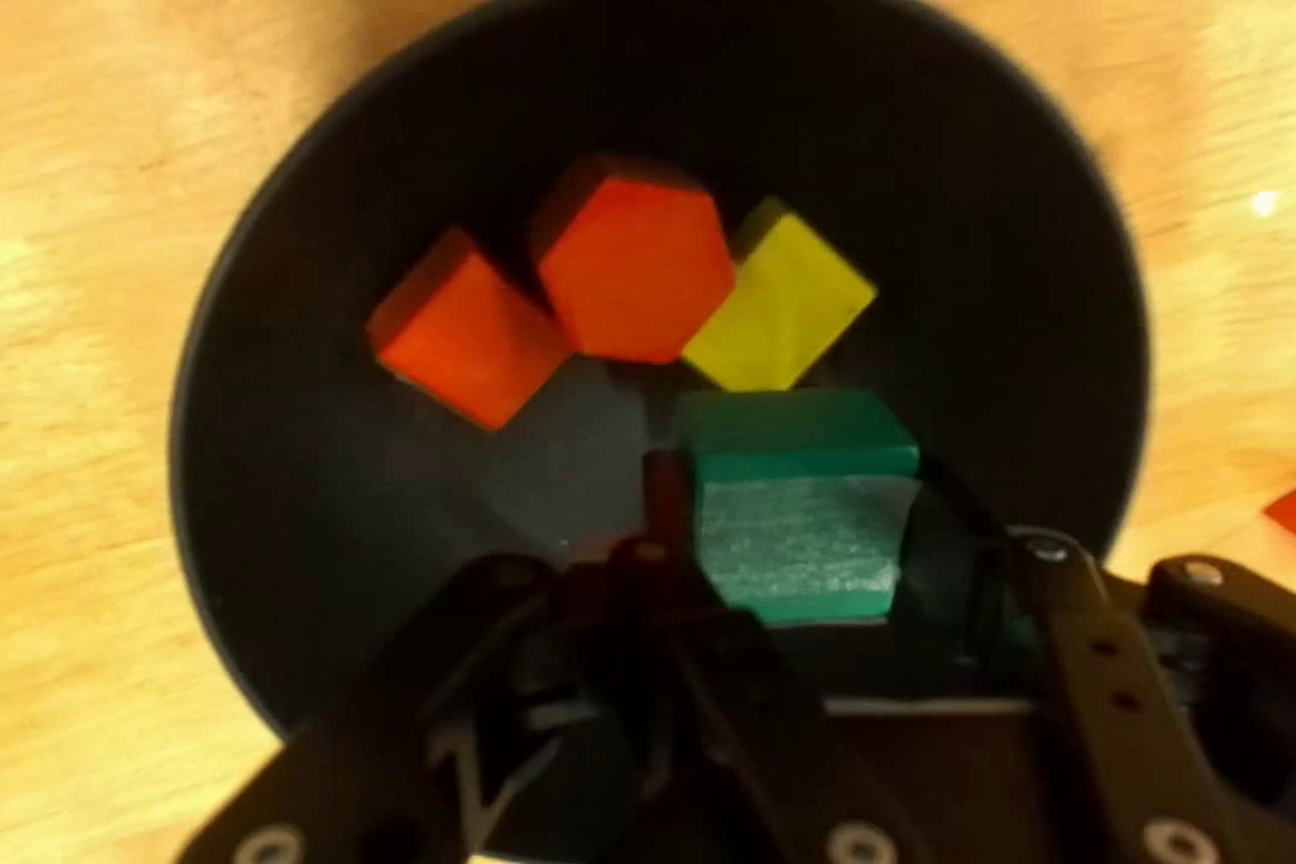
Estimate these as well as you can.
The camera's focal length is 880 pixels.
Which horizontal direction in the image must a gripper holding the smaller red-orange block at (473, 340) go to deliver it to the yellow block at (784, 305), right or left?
right
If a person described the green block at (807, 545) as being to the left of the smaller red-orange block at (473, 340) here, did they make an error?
yes
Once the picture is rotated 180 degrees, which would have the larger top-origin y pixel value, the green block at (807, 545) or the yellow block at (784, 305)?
the yellow block
